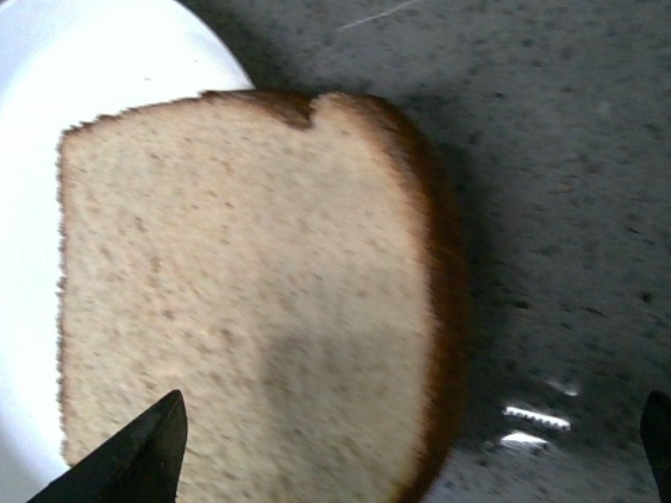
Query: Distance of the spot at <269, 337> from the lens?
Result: It's roughly 0.123 m from the lens.
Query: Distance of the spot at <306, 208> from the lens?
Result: It's roughly 0.117 m from the lens.
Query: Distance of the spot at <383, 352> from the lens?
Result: It's roughly 0.105 m from the lens.
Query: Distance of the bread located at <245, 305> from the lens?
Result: It's roughly 0.128 m from the lens.
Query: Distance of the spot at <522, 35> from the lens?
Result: It's roughly 0.129 m from the lens.
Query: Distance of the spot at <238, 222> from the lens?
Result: It's roughly 0.130 m from the lens.
